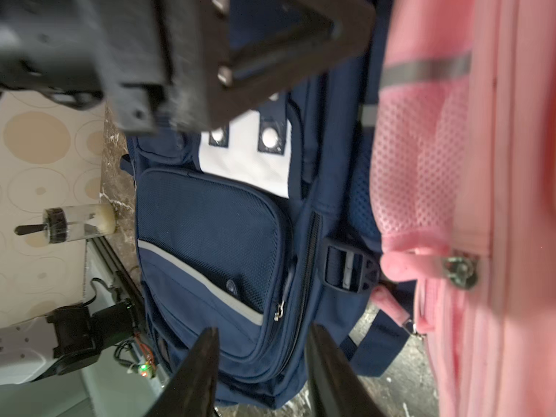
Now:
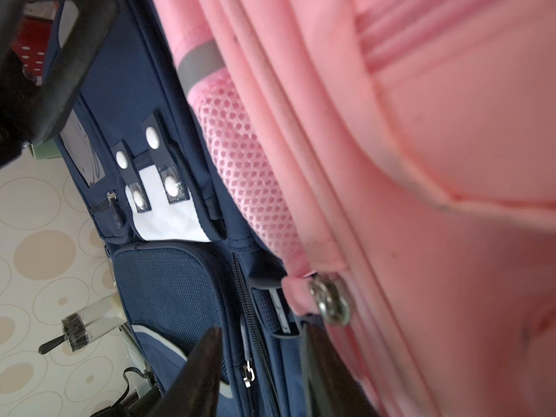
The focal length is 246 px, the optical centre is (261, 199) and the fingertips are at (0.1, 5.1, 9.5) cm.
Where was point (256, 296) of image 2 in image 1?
[332, 253]
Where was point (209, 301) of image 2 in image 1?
[264, 244]
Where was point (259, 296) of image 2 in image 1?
[335, 254]
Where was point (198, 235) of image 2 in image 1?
[276, 188]
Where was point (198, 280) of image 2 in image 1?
[258, 224]
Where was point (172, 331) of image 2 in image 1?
[193, 258]
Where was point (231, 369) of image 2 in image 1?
[269, 303]
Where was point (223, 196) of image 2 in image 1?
[329, 168]
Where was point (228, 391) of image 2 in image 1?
[260, 319]
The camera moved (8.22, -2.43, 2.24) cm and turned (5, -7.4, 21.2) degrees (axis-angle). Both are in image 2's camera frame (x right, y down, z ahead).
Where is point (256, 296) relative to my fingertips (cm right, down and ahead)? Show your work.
In image 1: (332, 253)
Lens distortion: small
Without the rotation = (332, 253) rotated by (-5, 7.4, -21.2) degrees = (389, 241)
Parallax in x = 389 - 256 = 133 px
Pixels from centre = 389 - 261 = 128 px
Depth = (focal length · move right - pixels from centre · move ahead) / parallax = (246 · 8.22 - 128 · 2.24) / 133 = (2022.12 - 286.72) / 133 = 1735.4 / 133 = 13.0 cm
Right of the camera ≈ -0.3 cm
Down from the camera ≈ 4.8 cm
Offset = (right, down, depth) - fingertips = (-0.3, 4.8, 13.0) - (0.1, 5.1, 9.5) = (-0.4, -0.3, 3.5) cm
Between the fingers? no
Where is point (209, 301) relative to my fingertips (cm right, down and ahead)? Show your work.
In image 1: (264, 244)
Lens distortion: small
Without the rotation = (264, 244) rotated by (-5, 7.4, -21.2) degrees = (316, 257)
Parallax in x = 316 - 209 = 107 px
Pixels from centre = 316 - 261 = 55 px
Depth = (focal length · move right - pixels from centre · move ahead) / parallax = (246 · 8.22 - 55 · 2.24) / 107 = (2022.12 - 123.2) / 107 = 1898.92 / 107 = 17.7 cm
Right of the camera ≈ -3.8 cm
Down from the camera ≈ 6.8 cm
Offset = (right, down, depth) - fingertips = (-3.8, 6.8, 17.7) - (0.1, 5.1, 9.5) = (-3.9, 1.7, 8.2) cm
Between the fingers? no
